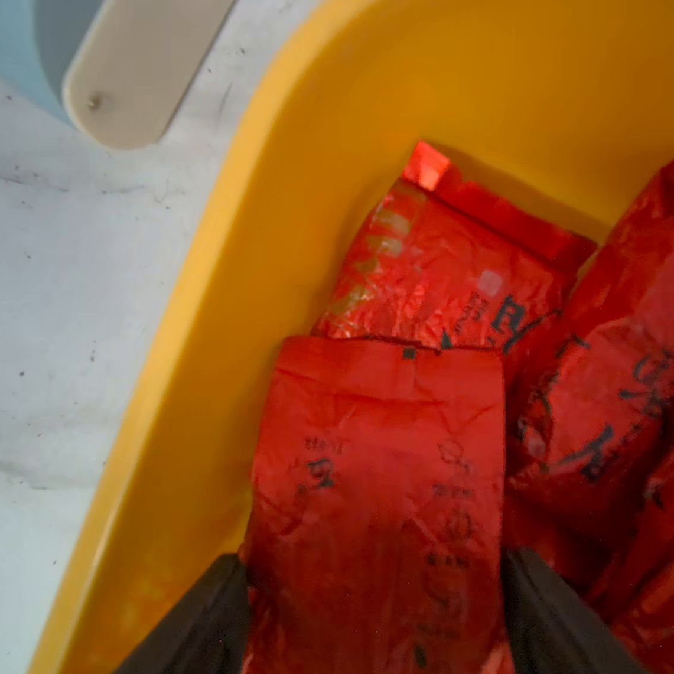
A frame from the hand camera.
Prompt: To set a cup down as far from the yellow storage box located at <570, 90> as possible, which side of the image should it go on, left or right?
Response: Left

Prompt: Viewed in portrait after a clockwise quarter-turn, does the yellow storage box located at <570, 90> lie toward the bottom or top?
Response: Bottom

